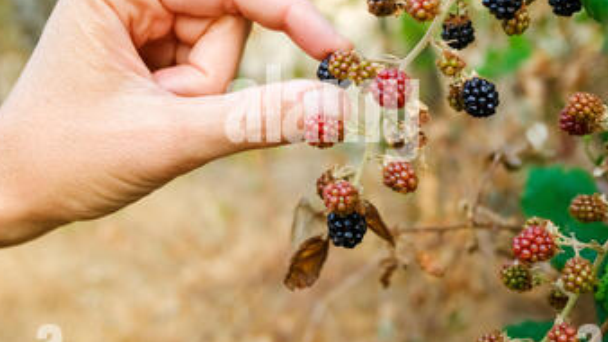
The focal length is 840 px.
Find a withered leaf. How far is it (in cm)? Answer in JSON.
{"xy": [306, 247], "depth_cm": 34.2}
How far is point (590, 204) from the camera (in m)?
0.31
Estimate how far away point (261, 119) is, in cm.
36.3
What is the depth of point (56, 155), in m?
0.40
